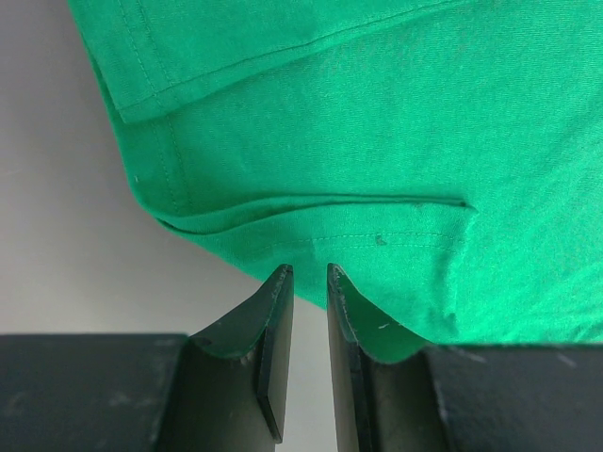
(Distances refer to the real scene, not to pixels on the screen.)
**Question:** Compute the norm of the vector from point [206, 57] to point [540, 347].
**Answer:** about 12.8 centimeters

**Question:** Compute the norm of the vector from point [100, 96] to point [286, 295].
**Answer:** about 9.9 centimeters

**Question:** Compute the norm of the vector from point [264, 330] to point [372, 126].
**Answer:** about 9.8 centimeters

